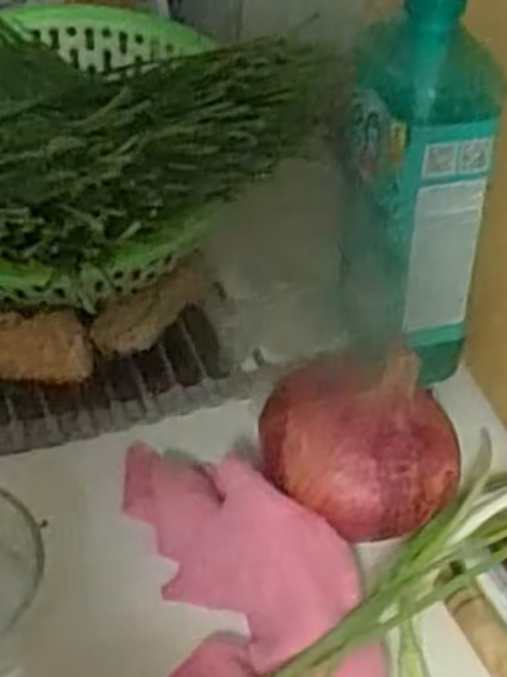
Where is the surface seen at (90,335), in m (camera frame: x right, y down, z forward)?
(-0.100, -0.001, 0.609)

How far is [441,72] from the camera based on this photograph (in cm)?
54.6

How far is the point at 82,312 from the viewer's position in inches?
24.31

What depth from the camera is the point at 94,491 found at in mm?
572

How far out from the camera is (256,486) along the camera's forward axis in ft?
1.74

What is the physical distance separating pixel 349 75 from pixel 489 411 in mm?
226

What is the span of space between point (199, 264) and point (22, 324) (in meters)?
0.13

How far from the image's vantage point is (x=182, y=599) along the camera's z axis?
521 mm

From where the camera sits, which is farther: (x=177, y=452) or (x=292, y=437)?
(x=177, y=452)

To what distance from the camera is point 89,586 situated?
0.53 metres

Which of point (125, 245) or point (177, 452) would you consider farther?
point (177, 452)

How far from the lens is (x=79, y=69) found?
0.74 meters

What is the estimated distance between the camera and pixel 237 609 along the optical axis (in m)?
0.51

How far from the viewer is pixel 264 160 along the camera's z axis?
58.3cm

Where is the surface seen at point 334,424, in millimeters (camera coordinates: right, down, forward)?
(43, 46, 519)

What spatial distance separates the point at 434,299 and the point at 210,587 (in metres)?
0.22

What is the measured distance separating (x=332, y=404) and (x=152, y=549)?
13.0 centimetres

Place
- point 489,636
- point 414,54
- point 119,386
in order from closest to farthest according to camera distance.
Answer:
point 489,636 → point 414,54 → point 119,386

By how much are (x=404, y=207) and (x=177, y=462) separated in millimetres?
198

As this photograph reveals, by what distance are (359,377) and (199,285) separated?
0.565ft

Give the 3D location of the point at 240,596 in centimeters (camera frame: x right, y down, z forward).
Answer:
(-0.7, 13.5, 50.8)

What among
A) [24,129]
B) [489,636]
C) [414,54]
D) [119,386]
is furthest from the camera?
[24,129]
